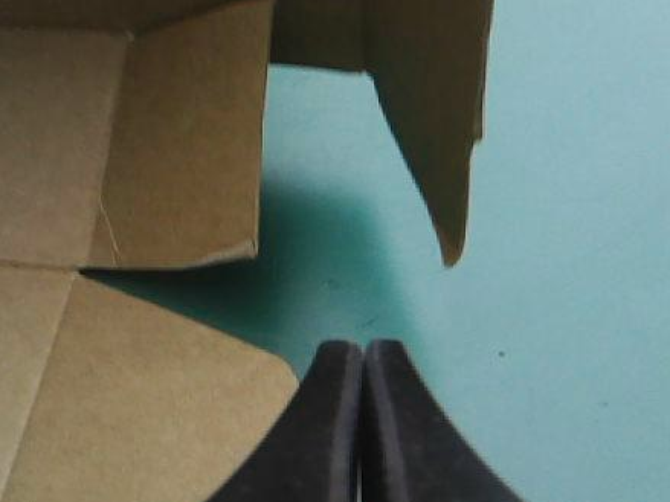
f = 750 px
(1) Checking: how far is pixel (306, 287) from my camera right now (meters)?
Solution: Maybe 0.296m.
(2) Estimate how far pixel (446, 157) lies from pixel (306, 287) in the physical scene. I need it in meters.
Solution: Just about 0.089m.
(3) Which one is more in the foreground, pixel (602, 60) or pixel (208, 251)?
Solution: Looks like pixel (208, 251).
(4) Less than 0.5m between the lens and pixel (493, 281)?
Solution: yes
(5) farther from camera: pixel (495, 255) or pixel (446, 157)?
Solution: That would be pixel (495, 255).
(6) distance from camera to pixel (23, 52) (meters)?
Solution: I'd estimate 0.315m.
(7) distance from pixel (493, 281) to pixel (208, 251) (meters)?
Solution: It's about 0.112m.
